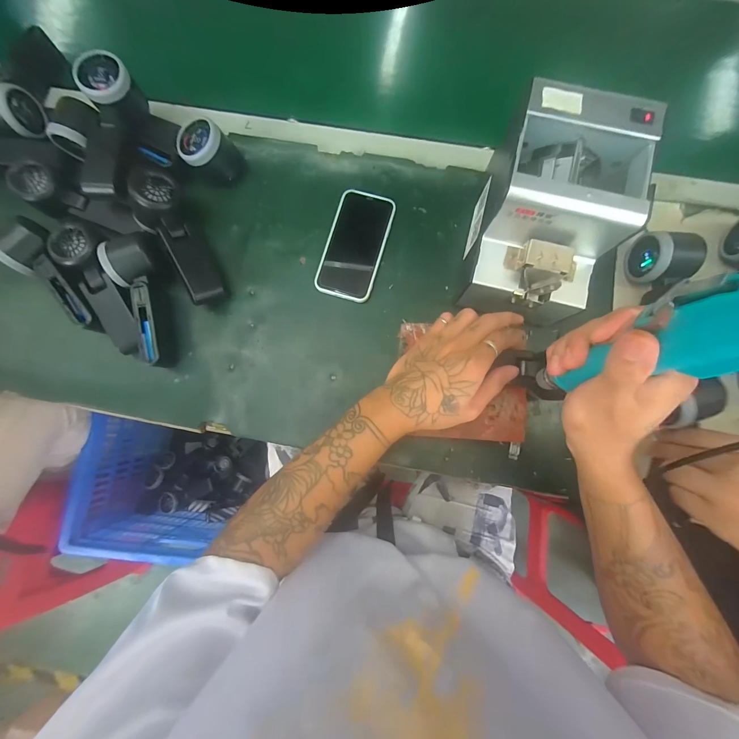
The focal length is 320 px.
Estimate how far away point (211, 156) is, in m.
0.384
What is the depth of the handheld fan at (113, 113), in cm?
38.8
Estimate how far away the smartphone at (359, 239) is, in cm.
41.8
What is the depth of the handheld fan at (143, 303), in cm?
38.8
